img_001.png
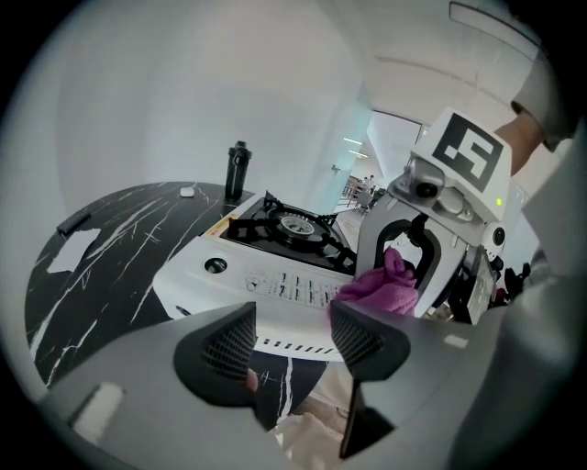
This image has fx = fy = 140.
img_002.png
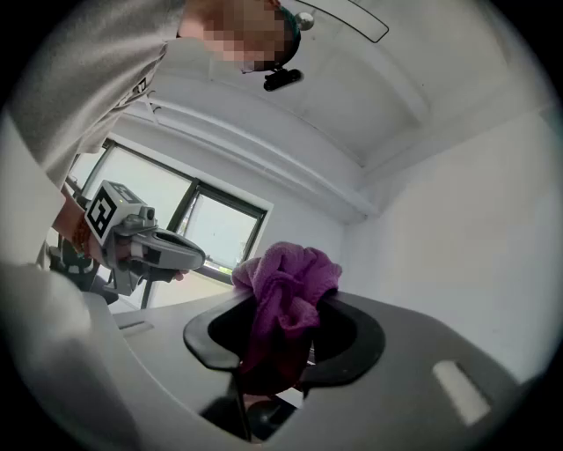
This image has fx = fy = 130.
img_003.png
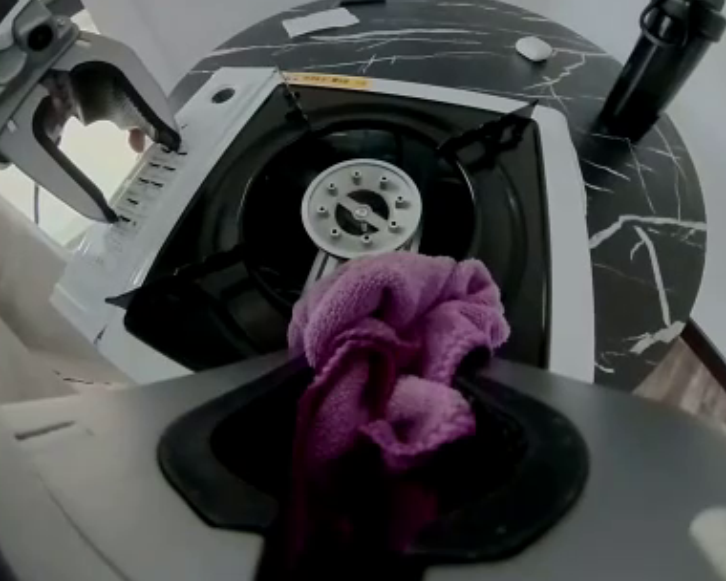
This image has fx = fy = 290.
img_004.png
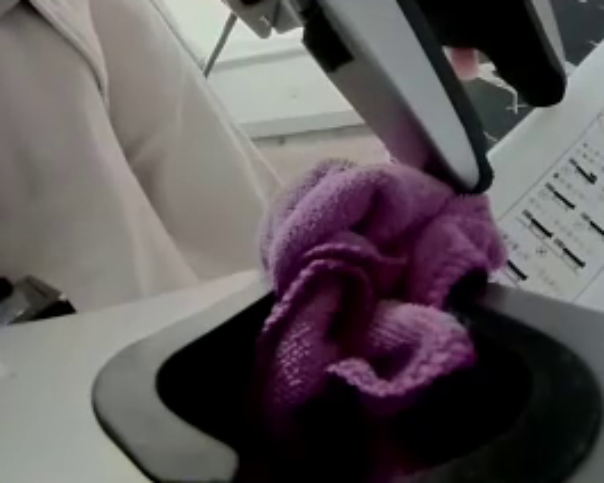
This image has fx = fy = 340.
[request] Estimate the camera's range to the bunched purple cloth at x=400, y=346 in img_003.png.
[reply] approx. 9.3 centimetres
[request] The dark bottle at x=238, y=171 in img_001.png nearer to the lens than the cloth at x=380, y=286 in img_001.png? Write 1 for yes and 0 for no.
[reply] 0
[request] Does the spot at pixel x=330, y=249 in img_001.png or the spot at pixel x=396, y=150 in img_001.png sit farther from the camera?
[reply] the spot at pixel x=396, y=150 in img_001.png
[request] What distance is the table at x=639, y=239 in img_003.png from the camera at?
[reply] approx. 21.7 centimetres
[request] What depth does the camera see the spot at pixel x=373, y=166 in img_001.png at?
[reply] approx. 311.9 centimetres
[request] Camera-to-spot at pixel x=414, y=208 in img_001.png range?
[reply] approx. 10.5 centimetres
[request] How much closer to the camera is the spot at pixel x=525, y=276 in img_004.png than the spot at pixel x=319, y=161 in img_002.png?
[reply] 142.4 centimetres
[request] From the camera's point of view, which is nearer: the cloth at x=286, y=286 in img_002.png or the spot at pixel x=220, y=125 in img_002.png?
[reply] the cloth at x=286, y=286 in img_002.png
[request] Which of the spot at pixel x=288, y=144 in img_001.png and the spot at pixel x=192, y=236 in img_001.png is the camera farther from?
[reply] the spot at pixel x=288, y=144 in img_001.png
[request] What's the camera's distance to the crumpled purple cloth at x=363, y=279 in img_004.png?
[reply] approx. 9.1 centimetres
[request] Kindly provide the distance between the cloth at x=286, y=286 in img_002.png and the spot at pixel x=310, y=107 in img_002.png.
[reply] approx. 211.4 centimetres
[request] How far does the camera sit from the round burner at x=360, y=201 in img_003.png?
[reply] approx. 16.4 centimetres
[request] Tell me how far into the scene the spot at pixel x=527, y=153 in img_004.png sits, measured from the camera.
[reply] approx. 12.0 centimetres
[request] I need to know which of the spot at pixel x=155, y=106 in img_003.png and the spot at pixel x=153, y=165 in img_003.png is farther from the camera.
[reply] the spot at pixel x=153, y=165 in img_003.png
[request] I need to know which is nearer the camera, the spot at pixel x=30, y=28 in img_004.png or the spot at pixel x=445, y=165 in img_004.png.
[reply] the spot at pixel x=445, y=165 in img_004.png
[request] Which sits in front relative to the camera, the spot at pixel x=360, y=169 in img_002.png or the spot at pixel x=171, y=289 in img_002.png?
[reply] the spot at pixel x=171, y=289 in img_002.png
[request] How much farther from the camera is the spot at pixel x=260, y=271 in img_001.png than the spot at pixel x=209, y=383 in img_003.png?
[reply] 6.0 centimetres
